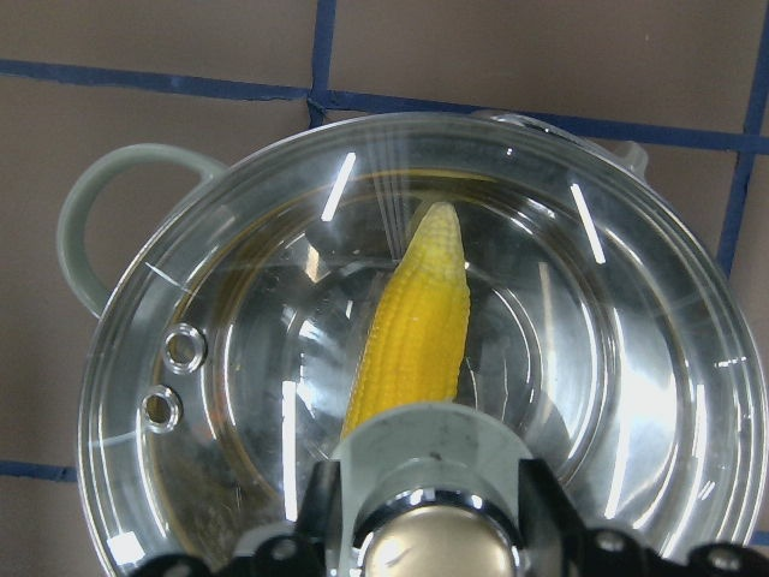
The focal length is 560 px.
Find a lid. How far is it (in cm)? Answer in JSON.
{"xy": [609, 351], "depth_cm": 25.4}
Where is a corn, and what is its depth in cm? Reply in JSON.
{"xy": [415, 345], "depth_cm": 23.6}
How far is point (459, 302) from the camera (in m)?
0.242
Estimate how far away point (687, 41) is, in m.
0.301
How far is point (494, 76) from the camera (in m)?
0.305
